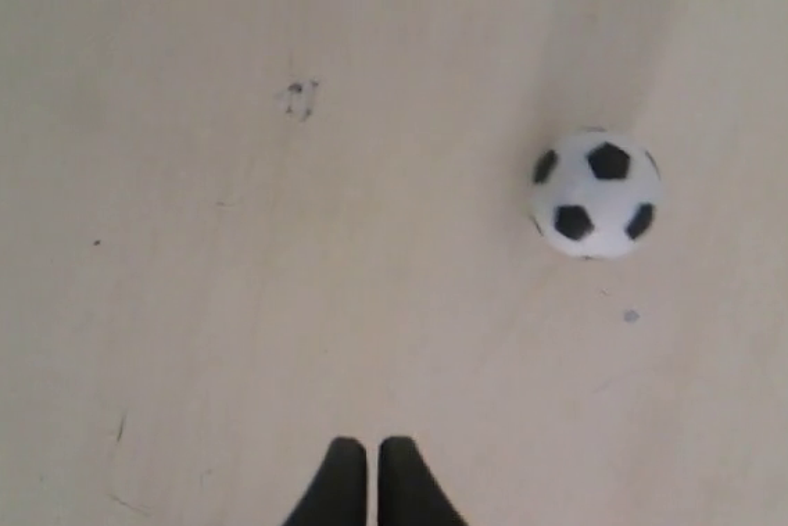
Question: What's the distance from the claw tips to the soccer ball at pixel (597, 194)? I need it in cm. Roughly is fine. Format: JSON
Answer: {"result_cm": 10}

